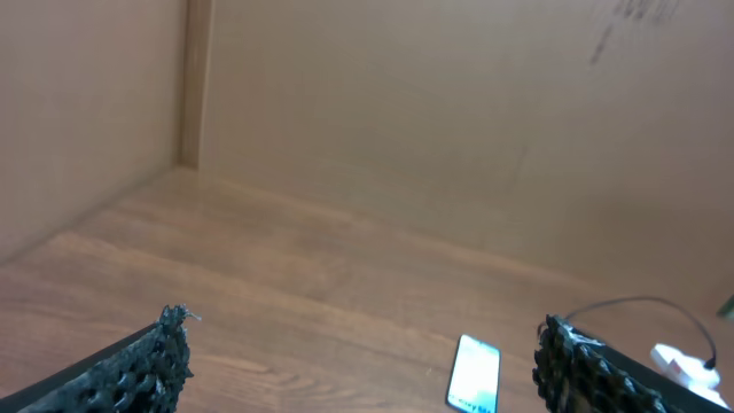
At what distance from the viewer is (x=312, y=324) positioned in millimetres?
641

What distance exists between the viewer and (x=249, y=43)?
2.920 feet

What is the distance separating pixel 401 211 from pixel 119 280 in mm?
653

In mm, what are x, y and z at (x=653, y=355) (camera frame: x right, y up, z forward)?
(604, -314, 782)

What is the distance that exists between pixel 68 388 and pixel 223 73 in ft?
3.248

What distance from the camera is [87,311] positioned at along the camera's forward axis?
21.65 inches

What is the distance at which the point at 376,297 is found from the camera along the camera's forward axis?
0.744m

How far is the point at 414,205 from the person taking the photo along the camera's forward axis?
1.005m

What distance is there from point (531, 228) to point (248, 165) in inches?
30.75

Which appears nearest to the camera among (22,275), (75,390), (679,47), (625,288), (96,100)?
(75,390)

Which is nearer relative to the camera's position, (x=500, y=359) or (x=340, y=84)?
(x=500, y=359)

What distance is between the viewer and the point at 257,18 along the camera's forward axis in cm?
86.7

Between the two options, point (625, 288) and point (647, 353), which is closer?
point (647, 353)

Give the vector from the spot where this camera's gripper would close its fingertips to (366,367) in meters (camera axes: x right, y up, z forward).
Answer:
(-0.002, -0.220, 0.492)

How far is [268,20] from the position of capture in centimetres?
86.6

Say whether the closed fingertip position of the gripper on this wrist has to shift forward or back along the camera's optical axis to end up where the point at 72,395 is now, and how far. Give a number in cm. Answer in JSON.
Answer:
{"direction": "back", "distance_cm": 3.4}

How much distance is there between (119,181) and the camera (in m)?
0.825

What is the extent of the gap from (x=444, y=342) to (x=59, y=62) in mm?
810

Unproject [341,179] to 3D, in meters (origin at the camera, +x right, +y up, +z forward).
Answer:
(-0.072, 0.074, 1.000)

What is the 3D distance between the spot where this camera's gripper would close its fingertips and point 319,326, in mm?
576

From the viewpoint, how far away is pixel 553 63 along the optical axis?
832mm

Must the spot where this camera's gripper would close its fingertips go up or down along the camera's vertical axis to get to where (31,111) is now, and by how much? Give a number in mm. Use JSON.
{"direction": "up", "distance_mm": 184}

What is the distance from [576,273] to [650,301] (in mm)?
207

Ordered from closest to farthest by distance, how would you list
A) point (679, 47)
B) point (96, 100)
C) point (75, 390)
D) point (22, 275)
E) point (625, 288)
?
point (75, 390), point (22, 275), point (96, 100), point (679, 47), point (625, 288)

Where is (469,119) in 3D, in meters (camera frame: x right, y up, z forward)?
(0.245, 0.211, 0.901)

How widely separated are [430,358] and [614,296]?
2.117 feet
